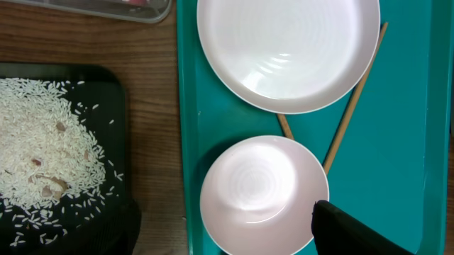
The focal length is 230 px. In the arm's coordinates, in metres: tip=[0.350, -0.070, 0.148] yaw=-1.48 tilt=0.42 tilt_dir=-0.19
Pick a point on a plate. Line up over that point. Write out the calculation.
Plate: pixel (287, 49)
Going straight down, the gripper lands at: (208, 152)
Gap right in the image ≈ 0.081 m
Gap up in the image ≈ 0.110 m
Image right, in the arm's axes = (cos(yaw), sin(yaw)) = (cos(-1.48), sin(-1.48)) = (0.091, -0.996)
Image up, in the arm's axes = (-sin(yaw), cos(yaw)) = (0.996, 0.091)
Move = gap right · image right + gap up · image up = 0.081 · (0.091, -0.996) + 0.110 · (0.996, 0.091) = (0.117, -0.071) m
New position = tip + move = (0.350, -0.070) + (0.117, -0.071) = (0.467, -0.141) m
Distance to move = √(0.117² + (-0.071)²) = 0.137 m
Already lined up (within 0.02 m)? 0.137 ≥ 0.02, so no
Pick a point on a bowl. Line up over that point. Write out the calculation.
Bowl: pixel (262, 191)
Going straight down, the gripper lands at: (208, 152)
Gap right in the image ≈ 0.058 m
Gap up in the image ≈ -0.042 m
Image right, in the arm's axes = (cos(yaw), sin(yaw)) = (cos(-1.48), sin(-1.48)) = (0.091, -0.996)
Image up, in the arm's axes = (-sin(yaw), cos(yaw)) = (0.996, 0.091)
Move = gap right · image right + gap up · image up = 0.058 · (0.091, -0.996) + (-0.042) · (0.996, 0.091) = (-0.037, -0.062) m
New position = tip + move = (0.350, -0.070) + (-0.037, -0.062) = (0.313, -0.132) m
Distance to move = √((-0.037)² + (-0.062)²) = 0.072 m
Already lined up (within 0.02 m)? 0.072 ≥ 0.02, so no
